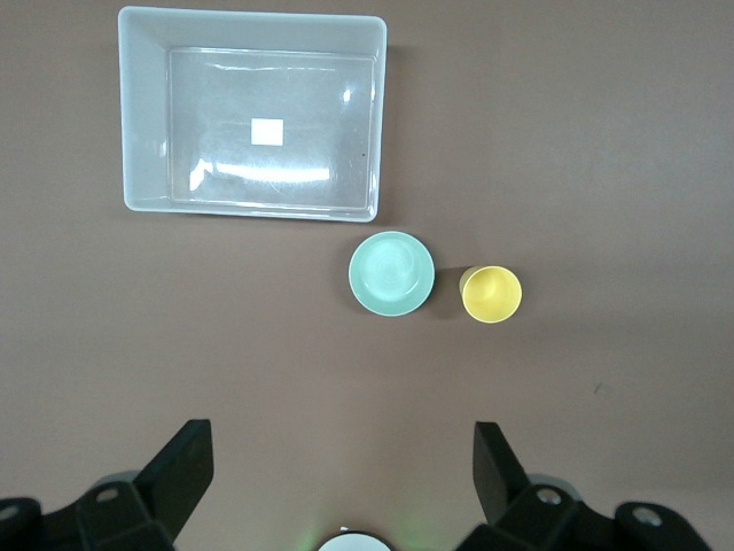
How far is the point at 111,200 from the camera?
2.136 ft

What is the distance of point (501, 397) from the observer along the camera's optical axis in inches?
27.19

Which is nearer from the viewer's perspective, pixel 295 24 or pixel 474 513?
pixel 295 24

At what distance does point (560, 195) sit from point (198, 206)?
1.721 feet

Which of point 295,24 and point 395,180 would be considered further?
point 395,180

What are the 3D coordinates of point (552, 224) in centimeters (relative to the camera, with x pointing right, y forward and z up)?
(26.6, 64.9, 8.2)

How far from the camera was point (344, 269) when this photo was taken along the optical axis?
664mm

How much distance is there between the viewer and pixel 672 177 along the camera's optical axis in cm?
63.6

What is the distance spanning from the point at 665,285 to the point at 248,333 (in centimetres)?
63.4

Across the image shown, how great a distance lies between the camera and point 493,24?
608mm

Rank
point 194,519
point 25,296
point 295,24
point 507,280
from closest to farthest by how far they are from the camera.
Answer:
1. point 295,24
2. point 507,280
3. point 25,296
4. point 194,519

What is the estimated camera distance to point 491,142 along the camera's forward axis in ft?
2.07

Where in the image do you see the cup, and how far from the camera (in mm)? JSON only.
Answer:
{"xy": [490, 295], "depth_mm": 633}

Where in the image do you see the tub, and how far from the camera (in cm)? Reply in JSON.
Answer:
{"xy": [147, 116], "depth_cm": 58.7}

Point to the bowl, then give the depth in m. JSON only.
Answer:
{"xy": [390, 274], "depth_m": 0.663}

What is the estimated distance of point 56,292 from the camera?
67.3cm

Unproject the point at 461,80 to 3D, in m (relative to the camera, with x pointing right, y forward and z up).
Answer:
(0.127, 0.620, 0.279)

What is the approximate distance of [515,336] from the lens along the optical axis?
676mm

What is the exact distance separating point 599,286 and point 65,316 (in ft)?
2.67

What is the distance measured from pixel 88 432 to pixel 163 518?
732mm
